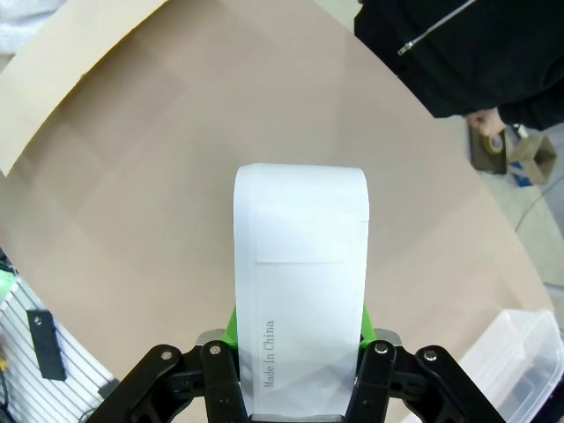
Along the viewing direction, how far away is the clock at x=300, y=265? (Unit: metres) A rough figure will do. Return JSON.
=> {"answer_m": 0.10}
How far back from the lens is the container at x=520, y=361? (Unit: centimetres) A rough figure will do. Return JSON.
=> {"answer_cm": 47}
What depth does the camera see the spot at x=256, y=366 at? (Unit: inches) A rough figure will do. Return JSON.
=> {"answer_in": 4}
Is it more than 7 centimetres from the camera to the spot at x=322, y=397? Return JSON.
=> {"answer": true}
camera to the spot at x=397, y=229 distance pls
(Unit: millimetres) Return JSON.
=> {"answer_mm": 426}
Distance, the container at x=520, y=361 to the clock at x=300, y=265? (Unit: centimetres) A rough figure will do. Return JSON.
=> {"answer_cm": 66}
